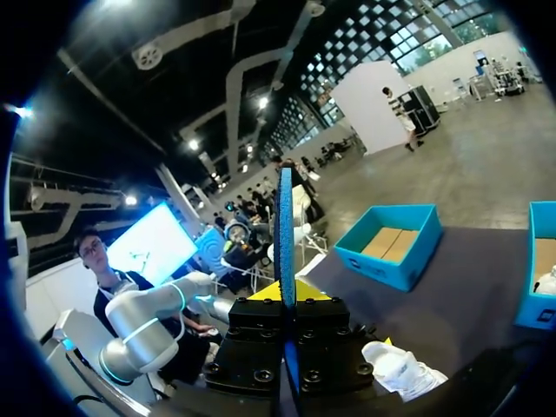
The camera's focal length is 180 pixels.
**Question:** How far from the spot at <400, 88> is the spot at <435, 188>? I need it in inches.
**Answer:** 153.4

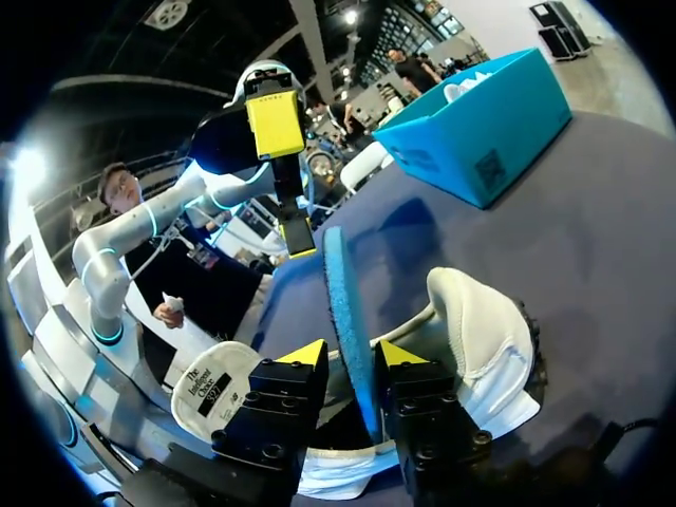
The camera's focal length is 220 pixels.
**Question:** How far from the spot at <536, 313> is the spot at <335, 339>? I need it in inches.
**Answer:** 10.6

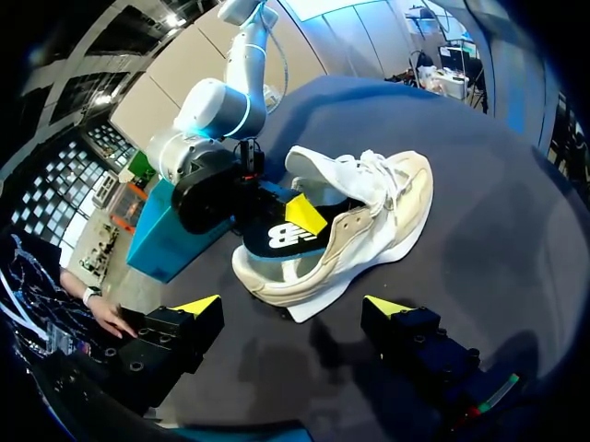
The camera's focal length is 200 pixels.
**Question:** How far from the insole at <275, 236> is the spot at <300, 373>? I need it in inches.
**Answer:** 7.2

